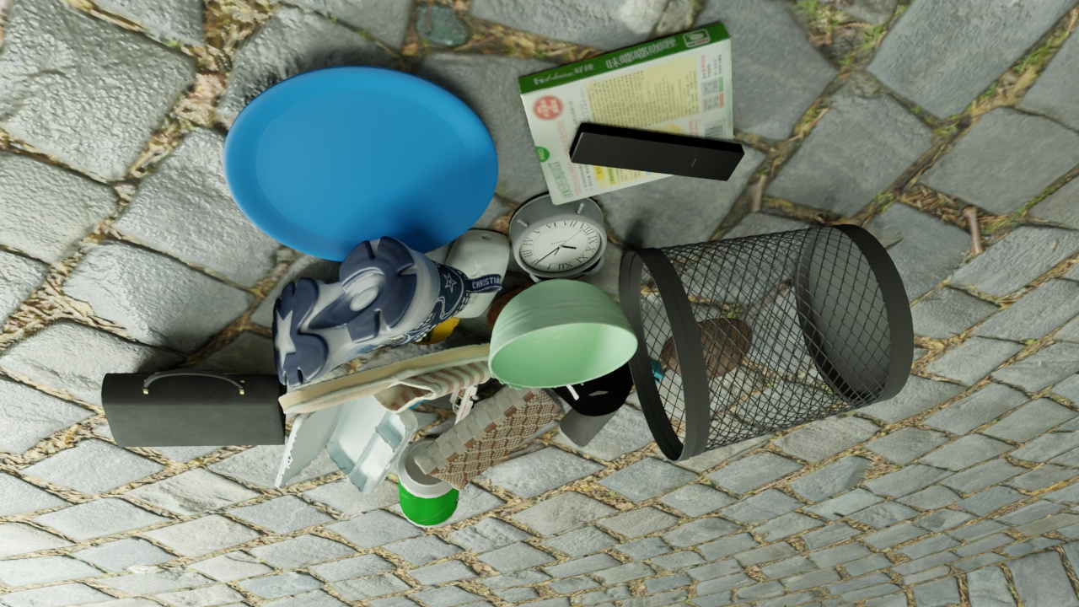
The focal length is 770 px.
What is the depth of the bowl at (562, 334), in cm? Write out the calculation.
Edge pixels: (490, 339), (637, 339)
Real size parallel to the image plane ≈ 14.9 cm
Apparent size = 637 − 490 = 147 px
Distance = focal length × real size ÷ apparent size = 770 × 14.9 ÷ 147 = 78.0 cm
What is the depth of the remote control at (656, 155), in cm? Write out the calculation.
Edge pixels: (572, 141), (739, 162)
Real size parallel to the image plane ≈ 14.4 cm
Apparent size = √((739 − 572)² + (162 − 141)²) = 168 px
Distance = focal length × real size ÷ apparent size = 770 × 14.4 ÷ 168 = 66.0 cm
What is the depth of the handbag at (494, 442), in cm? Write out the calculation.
Edge pixels: (428, 475), (547, 392)
Real size parallel to the image plane ≈ 18.6 cm
Apparent size = √((547 − 428)² + (475 − 392)²) = 145 px
Distance = focal length × real size ÷ apparent size = 770 × 18.6 ÷ 145 = 98.8 cm
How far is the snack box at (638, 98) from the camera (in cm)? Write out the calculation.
Edge pixels: (533, 143), (732, 86)
Real size parallel to the image plane ≈ 17.5 cm
Apparent size = √((732 − 533)² + (143 − 86)²) = 207 px
Distance = focal length × real size ÷ apparent size = 770 × 17.5 ÷ 207 = 65.1 cm
